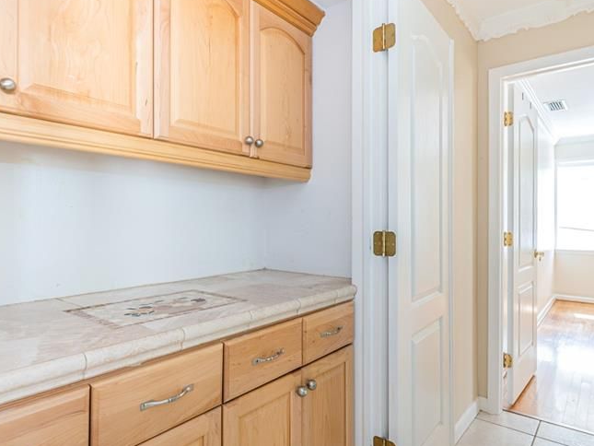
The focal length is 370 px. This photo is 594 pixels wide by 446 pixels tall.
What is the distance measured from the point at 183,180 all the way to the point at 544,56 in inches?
84.6

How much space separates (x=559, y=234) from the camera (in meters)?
5.68

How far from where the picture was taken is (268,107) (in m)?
1.56

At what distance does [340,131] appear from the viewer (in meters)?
1.67

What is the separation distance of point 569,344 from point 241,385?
3981 mm

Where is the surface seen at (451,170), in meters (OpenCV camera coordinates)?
(0.76, -0.25, 1.79)

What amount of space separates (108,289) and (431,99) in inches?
59.1

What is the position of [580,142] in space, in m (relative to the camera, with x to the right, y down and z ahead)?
(4.26, -1.20, 5.45)

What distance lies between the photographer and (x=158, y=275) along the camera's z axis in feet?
4.97

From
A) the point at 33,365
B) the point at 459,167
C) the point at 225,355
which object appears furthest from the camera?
the point at 459,167

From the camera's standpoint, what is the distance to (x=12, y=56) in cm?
92

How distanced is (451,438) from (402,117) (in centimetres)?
155

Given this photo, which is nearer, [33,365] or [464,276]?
[33,365]

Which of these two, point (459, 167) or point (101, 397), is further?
point (459, 167)

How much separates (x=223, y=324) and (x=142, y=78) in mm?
769

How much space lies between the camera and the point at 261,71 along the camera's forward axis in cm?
153

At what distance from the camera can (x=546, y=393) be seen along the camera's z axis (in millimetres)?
2507

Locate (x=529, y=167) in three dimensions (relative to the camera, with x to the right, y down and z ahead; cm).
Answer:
(182, -43, 285)

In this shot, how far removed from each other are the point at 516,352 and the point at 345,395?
1.69 m

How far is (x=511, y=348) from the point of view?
2.37 m

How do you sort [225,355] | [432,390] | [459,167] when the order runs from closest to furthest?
[225,355] → [432,390] → [459,167]

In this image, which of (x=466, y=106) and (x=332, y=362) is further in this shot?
(x=466, y=106)

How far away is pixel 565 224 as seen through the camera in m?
5.65
